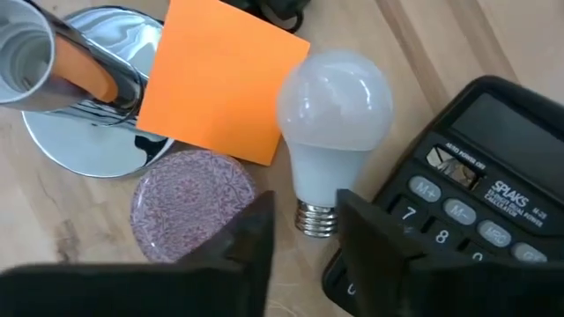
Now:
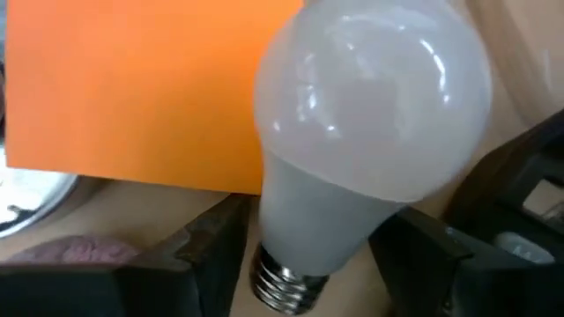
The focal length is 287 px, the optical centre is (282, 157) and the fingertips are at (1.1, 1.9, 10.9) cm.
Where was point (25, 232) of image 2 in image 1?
[149, 166]
